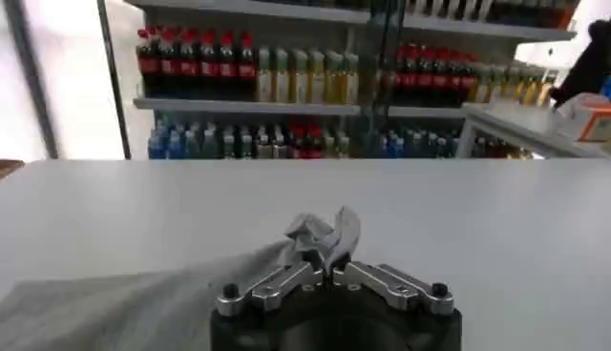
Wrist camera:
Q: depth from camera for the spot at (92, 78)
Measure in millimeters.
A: 1719 mm
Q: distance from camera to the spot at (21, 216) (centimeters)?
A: 35.7 cm
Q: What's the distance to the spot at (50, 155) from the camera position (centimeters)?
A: 180.1 cm
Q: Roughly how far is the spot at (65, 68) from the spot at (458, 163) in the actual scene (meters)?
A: 1.994 m
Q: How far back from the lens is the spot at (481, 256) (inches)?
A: 14.1 in
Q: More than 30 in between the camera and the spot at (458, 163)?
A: No
